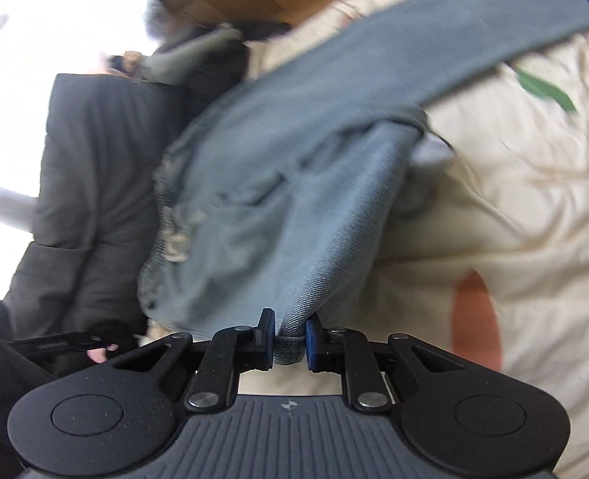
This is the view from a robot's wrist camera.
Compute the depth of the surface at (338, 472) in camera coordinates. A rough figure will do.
About 4 cm

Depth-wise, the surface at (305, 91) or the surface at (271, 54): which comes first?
The surface at (305, 91)

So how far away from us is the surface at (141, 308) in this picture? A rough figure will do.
About 64 cm

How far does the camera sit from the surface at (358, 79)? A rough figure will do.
About 32 cm

